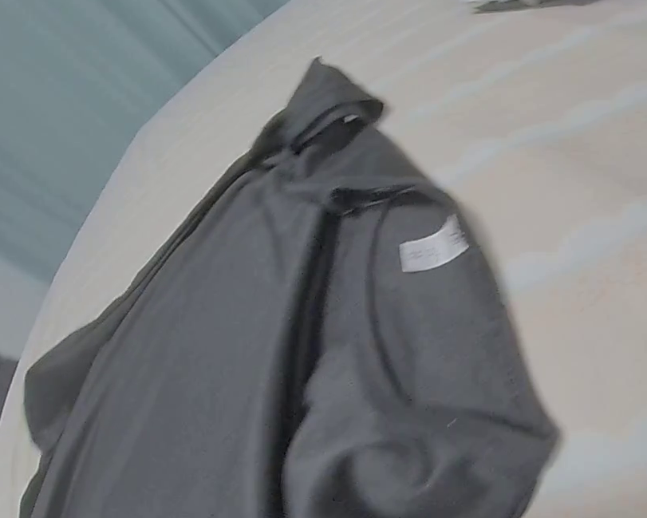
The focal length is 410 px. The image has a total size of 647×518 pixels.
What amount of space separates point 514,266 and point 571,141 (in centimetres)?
7.2

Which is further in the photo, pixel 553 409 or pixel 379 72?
pixel 379 72

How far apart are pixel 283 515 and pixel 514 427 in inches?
3.85

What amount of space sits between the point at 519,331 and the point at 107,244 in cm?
70.5

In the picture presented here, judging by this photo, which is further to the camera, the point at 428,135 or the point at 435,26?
the point at 435,26

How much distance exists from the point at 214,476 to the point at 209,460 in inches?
0.43

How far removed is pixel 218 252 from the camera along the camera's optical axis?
0.327 m

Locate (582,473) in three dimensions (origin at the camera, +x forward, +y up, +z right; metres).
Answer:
(0.089, -0.060, 0.071)

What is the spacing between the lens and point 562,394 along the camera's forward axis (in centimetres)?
10.7

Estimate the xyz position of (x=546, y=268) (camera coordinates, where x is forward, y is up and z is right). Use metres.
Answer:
(0.137, -0.001, 0.080)

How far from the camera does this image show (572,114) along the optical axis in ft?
0.578

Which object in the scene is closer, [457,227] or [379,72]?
[457,227]

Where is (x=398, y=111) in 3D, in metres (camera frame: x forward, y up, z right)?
(0.280, 0.101, 0.046)

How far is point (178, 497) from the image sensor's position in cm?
20.4

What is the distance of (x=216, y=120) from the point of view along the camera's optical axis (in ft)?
2.054

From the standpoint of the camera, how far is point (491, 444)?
0.108 metres

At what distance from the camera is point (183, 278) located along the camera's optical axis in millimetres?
349

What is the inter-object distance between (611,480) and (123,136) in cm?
196.7

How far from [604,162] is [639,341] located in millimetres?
85

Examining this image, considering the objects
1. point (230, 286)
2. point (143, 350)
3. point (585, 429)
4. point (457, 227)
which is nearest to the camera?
point (585, 429)

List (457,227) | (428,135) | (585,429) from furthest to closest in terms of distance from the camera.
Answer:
1. (428,135)
2. (457,227)
3. (585,429)

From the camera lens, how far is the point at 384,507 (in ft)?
0.382

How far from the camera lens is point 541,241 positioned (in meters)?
0.146
